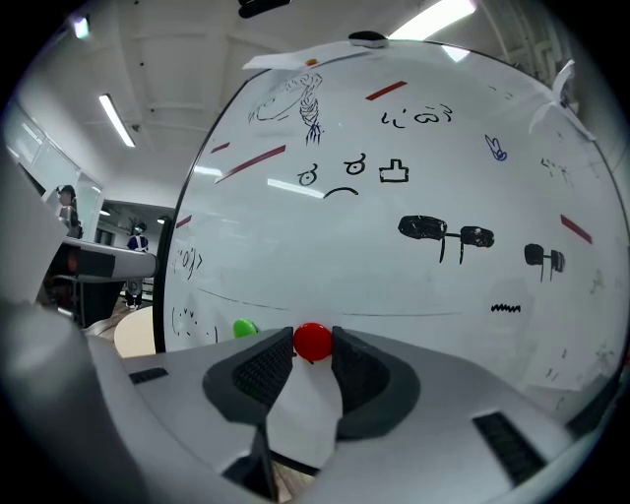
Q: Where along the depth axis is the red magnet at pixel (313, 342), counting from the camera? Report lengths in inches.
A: About 4.0 inches.
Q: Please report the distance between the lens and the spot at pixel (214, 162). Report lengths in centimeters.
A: About 21.7 centimeters.
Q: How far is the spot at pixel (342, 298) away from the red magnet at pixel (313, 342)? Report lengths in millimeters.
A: About 40 millimeters.
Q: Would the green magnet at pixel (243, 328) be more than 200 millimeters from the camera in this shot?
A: No.
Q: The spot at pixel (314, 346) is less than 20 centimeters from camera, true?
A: Yes.
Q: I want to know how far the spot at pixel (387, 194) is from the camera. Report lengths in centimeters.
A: About 10.7 centimeters.
